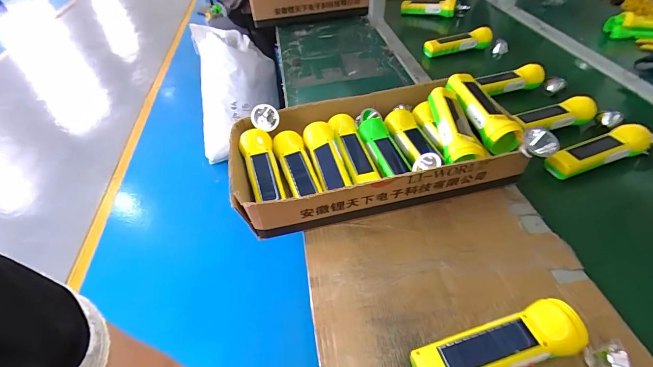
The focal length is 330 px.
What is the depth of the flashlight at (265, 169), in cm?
50.5
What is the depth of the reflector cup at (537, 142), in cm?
44.1
